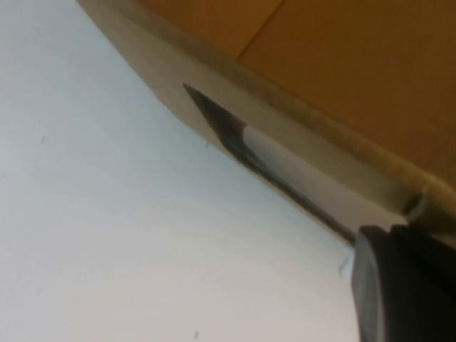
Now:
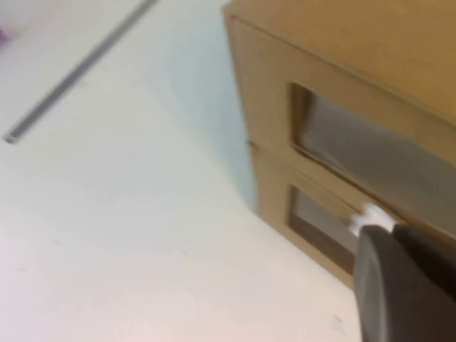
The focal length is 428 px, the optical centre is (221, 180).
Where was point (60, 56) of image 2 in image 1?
out of view
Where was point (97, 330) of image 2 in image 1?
[103, 238]
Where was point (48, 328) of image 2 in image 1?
[41, 239]
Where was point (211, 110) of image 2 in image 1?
out of view
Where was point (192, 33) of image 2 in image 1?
out of view
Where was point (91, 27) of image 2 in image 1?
out of view
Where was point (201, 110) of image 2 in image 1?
out of view
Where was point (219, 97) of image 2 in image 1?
out of view
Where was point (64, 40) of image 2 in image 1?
out of view
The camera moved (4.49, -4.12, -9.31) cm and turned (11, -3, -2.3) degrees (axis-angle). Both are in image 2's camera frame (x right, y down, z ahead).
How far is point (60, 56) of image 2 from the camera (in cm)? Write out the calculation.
Same point in image 1: out of view, so can't triangulate
Depth by eye ≈ 76.8 cm
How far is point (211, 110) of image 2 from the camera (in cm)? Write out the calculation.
Same point in image 1: out of view, so can't triangulate
Depth by eye ≈ 62.2 cm
